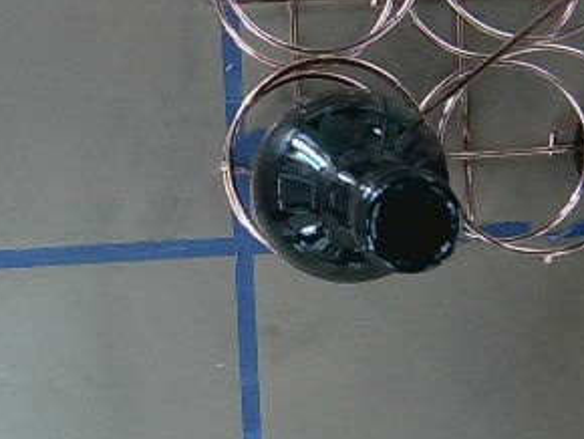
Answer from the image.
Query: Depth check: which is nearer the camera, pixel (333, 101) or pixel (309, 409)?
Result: pixel (333, 101)
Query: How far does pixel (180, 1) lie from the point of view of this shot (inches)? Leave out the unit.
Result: 19.3
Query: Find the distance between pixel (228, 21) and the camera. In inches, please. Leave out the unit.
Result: 19.2
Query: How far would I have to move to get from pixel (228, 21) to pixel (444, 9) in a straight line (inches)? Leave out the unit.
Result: 4.5
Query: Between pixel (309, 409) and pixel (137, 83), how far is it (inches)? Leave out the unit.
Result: 7.8
